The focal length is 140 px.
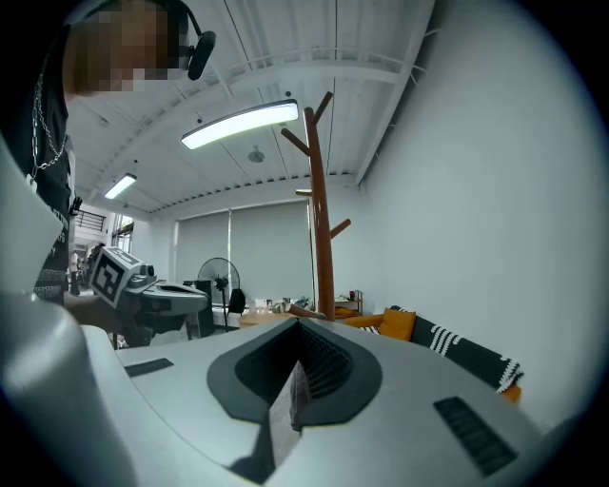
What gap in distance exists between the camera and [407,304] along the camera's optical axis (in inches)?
51.66

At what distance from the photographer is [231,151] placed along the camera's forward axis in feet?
5.553

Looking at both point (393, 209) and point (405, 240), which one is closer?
point (405, 240)

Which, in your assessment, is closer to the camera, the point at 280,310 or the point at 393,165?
the point at 393,165

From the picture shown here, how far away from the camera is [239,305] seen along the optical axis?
2447 mm

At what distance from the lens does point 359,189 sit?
2561 mm

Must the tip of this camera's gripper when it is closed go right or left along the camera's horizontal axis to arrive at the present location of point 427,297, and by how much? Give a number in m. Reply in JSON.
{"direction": "right", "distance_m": 1.118}

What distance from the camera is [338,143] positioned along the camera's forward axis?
5.772 feet

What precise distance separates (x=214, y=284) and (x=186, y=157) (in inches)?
76.50

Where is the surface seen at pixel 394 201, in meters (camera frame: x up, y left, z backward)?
(0.544, -1.109, -1.560)

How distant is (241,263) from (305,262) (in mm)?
1295

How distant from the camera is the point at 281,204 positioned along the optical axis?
2.809 m

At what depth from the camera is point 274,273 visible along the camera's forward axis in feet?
8.681

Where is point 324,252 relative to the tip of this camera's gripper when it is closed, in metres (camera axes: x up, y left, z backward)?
(0.039, -0.047, -0.182)

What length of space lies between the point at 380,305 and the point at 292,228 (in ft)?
6.583

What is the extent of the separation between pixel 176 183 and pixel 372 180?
11.496 ft

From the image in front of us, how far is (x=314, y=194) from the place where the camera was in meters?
0.311

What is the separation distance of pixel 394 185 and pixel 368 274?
1.453m

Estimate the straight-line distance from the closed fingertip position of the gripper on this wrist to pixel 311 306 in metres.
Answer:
2.450

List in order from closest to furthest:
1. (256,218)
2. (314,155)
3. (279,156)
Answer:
(314,155) < (279,156) < (256,218)

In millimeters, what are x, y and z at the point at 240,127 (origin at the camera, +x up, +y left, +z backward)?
(1086, 588, -1048)

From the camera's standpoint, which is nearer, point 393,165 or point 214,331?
point 393,165

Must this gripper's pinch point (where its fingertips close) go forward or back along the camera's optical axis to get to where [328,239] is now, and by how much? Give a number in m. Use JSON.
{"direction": "forward", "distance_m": 0.188}

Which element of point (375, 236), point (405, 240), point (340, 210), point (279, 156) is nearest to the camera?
point (405, 240)

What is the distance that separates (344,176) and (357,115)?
127.3cm

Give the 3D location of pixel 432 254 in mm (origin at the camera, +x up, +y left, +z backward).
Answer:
(-77, -1096, -991)

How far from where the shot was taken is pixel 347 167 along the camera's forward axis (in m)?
2.338
